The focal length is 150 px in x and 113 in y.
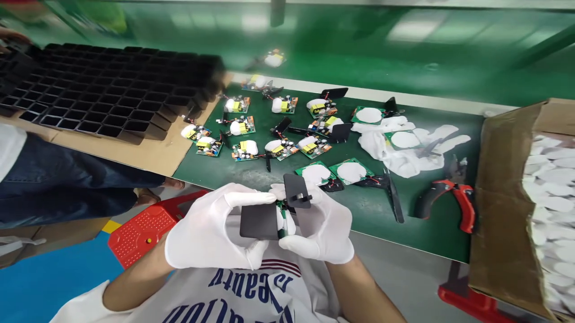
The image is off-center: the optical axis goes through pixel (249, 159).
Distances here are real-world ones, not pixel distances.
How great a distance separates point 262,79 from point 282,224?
15.57 inches

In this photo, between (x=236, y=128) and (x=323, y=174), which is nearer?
(x=323, y=174)

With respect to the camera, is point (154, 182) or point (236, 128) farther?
point (154, 182)

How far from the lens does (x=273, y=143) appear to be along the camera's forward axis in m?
0.295

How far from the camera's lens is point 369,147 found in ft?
0.925

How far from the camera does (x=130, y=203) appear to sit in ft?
2.695

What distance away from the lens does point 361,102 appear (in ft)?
1.076

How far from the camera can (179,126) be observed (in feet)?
1.173

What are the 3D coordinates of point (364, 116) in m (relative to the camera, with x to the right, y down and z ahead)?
(0.224, -0.112, 0.292)

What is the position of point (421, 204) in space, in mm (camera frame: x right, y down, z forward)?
(284, 98, 248)

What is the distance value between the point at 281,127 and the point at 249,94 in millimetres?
152

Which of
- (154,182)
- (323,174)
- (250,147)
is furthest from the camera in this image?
(154,182)

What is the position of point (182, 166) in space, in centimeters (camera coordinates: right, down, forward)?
(-14.9, 2.0, 32.8)

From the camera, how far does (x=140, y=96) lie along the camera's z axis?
0.328 m

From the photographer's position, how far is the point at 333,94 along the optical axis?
0.339 meters

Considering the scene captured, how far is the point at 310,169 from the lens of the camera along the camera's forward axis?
0.881ft

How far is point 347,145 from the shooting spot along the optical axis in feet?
0.989

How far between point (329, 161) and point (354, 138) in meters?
0.082

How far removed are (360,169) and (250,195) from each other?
0.693ft

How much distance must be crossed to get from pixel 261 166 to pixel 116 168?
0.628 metres

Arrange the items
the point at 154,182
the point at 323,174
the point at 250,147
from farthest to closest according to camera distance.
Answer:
the point at 154,182 → the point at 250,147 → the point at 323,174

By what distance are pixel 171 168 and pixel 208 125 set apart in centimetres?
15.3
